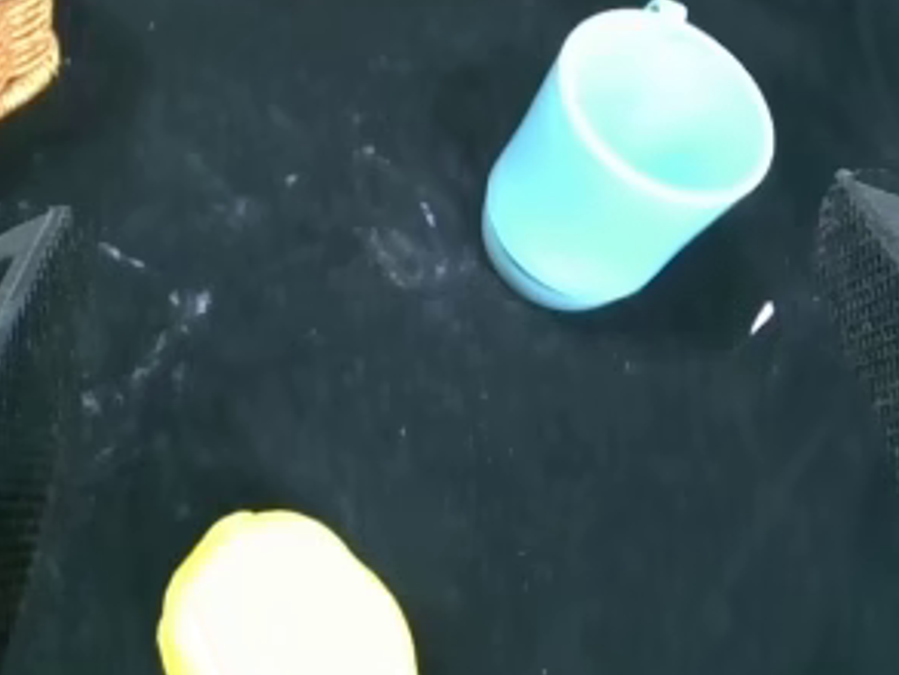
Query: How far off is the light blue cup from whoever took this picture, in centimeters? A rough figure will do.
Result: The light blue cup sits about 32 cm away.
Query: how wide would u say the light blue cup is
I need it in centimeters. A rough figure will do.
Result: 7 cm
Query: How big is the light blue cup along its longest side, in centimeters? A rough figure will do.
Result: About 11 cm, I think.
